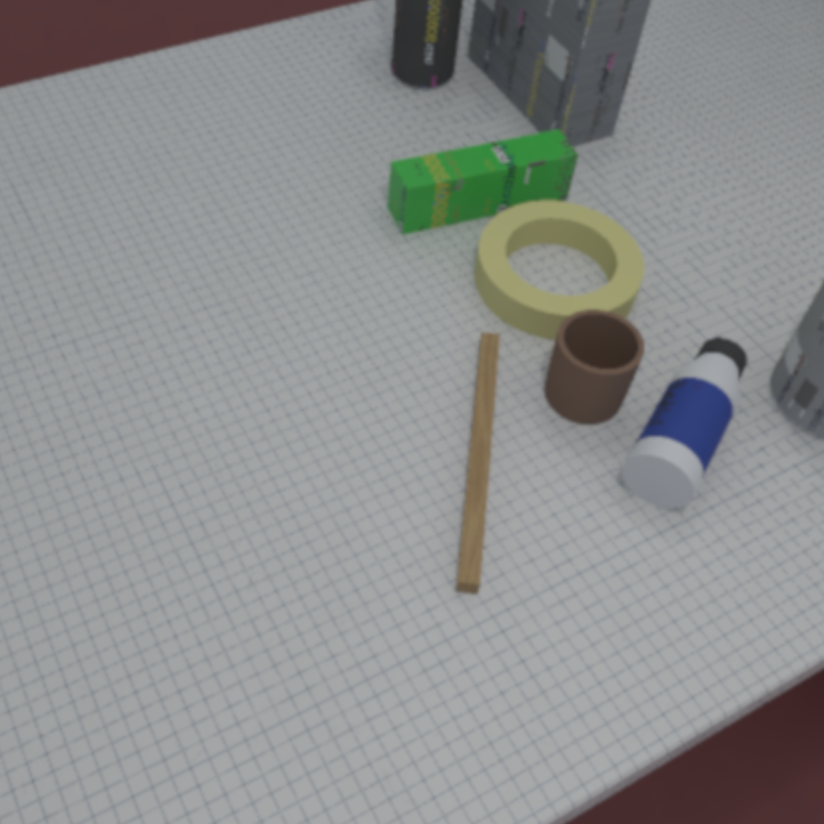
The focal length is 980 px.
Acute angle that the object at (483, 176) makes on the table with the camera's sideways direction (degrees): 22 deg
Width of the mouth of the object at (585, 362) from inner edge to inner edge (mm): 45 mm
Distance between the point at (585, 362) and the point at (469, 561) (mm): 173 mm
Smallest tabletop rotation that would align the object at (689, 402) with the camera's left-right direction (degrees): 60 deg
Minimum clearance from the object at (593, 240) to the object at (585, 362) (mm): 20 mm
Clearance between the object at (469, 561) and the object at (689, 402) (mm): 76 mm
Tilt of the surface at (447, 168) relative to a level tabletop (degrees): 1 deg
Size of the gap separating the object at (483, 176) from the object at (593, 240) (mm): 18 mm
